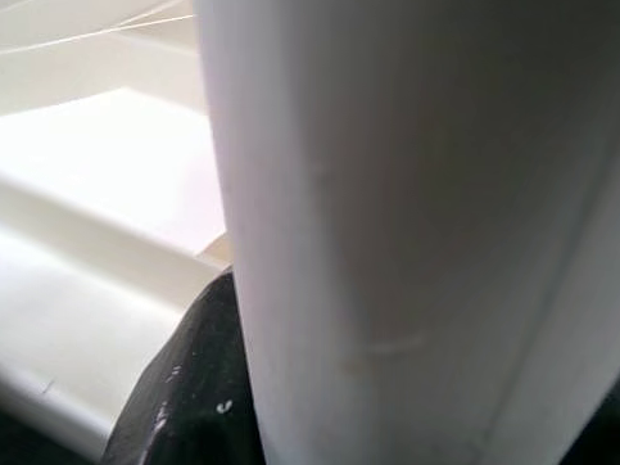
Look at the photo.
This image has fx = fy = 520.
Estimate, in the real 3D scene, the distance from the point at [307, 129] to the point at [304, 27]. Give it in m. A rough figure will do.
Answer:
0.01 m.
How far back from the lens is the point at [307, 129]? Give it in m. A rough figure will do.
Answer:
0.05 m.
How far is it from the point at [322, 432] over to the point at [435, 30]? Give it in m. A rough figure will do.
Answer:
0.04 m.
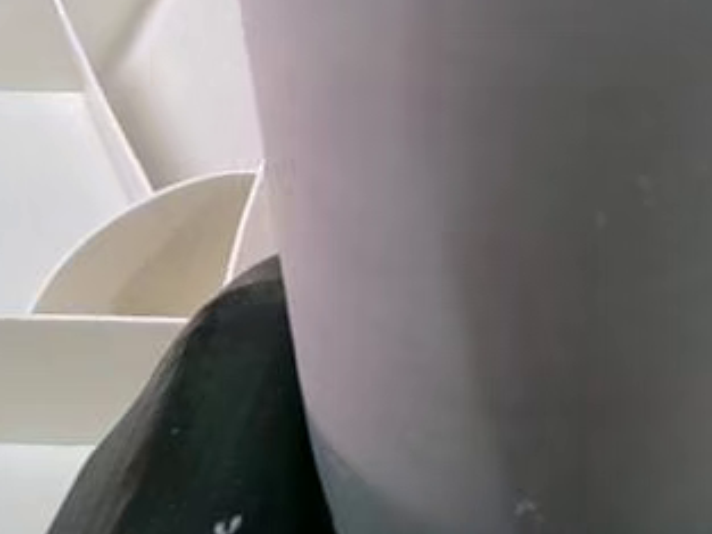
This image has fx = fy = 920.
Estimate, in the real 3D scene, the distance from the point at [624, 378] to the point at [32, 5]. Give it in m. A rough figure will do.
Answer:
0.26 m.
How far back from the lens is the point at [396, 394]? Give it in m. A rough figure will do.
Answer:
0.05 m.
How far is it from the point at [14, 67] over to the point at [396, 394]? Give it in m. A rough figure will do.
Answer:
0.24 m.
